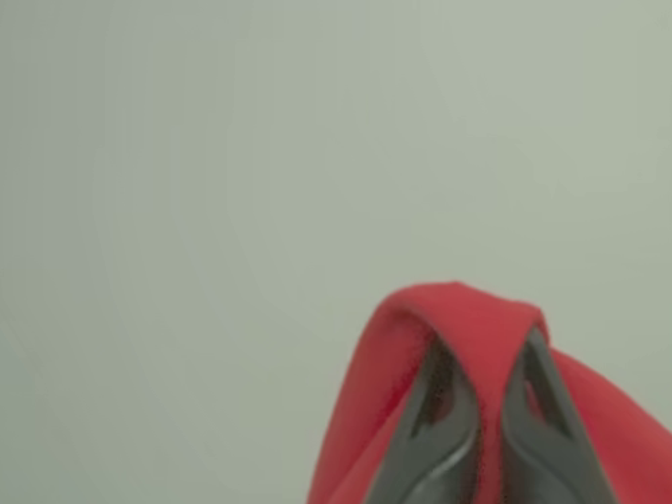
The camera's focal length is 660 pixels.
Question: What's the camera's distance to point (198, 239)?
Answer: 21.7 inches

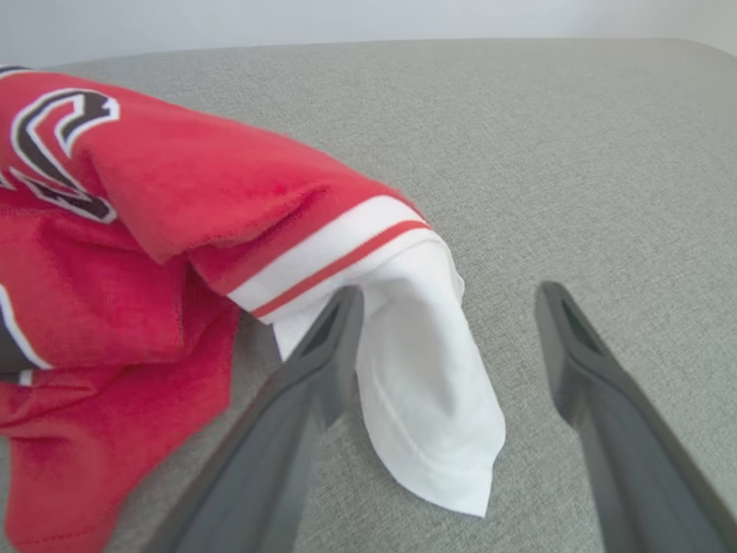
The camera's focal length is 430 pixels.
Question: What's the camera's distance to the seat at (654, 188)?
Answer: 12.8 inches

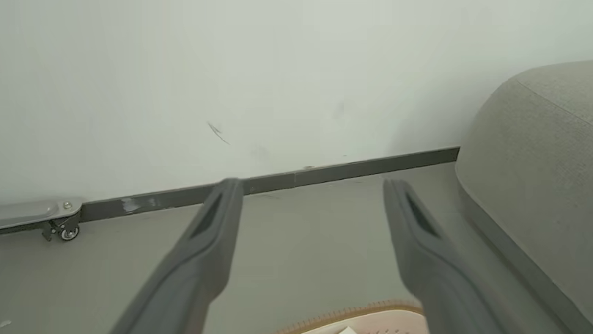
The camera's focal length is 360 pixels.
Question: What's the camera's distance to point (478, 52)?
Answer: 31.3 inches

